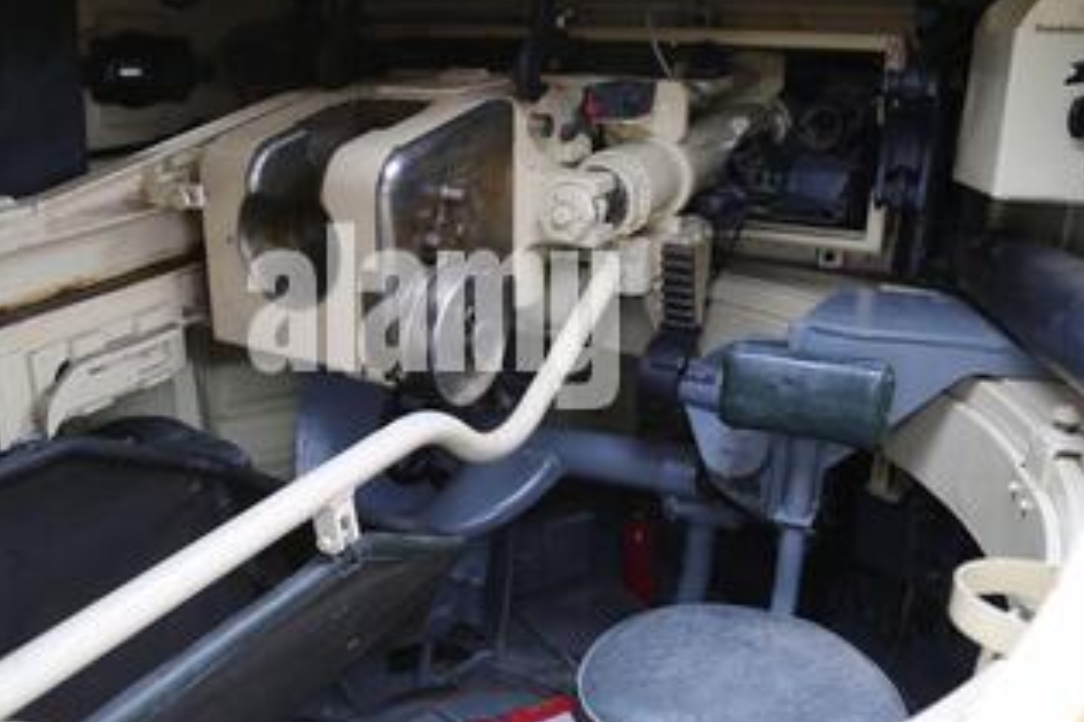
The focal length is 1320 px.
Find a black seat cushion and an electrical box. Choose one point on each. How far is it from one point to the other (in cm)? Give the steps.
Black seat cushion: at (731, 696), depth ≈ 141.4 cm
Electrical box: at (1040, 73), depth ≈ 148.1 cm
Gap across the image ≈ 77.2 cm
Depth gap = 148.1 - 141.4 = 6.7 cm
Distance = sqrt(gap across the image^2 + depth gap^2) = sqrt(77.2^2 + 6.7^2) = 77.5 cm
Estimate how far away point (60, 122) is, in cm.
163.3
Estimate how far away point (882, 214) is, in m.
1.938
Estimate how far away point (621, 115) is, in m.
1.844
